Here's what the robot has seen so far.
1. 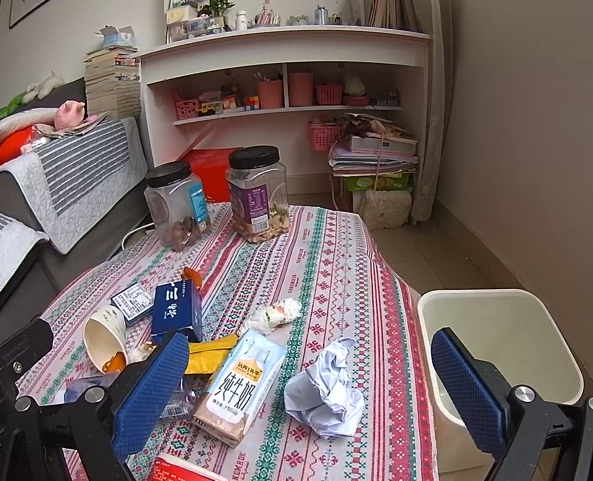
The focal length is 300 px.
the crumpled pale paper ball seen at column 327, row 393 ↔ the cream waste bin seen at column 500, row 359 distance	402 mm
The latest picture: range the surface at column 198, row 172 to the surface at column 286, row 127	502 mm
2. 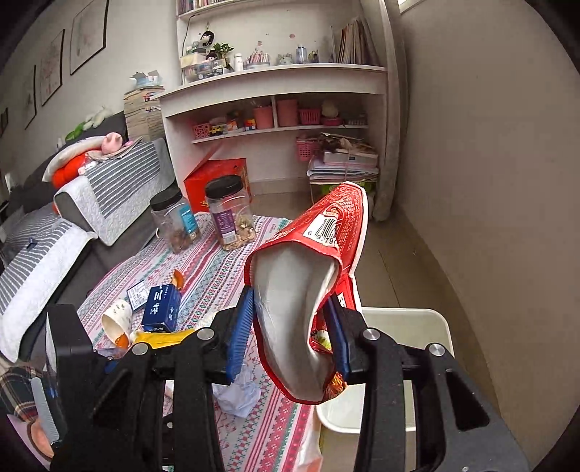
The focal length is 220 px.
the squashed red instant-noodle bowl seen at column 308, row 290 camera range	102 mm
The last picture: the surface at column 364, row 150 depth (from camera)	922 mm
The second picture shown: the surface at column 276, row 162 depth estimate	1335 mm
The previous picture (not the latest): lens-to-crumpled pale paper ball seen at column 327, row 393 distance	212 mm
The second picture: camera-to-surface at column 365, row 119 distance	1004 mm
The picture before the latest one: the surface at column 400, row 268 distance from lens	897 mm
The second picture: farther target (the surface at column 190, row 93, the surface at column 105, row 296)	The surface at column 190, row 93
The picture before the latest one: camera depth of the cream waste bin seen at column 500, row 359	408 mm
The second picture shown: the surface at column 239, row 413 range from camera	219 mm
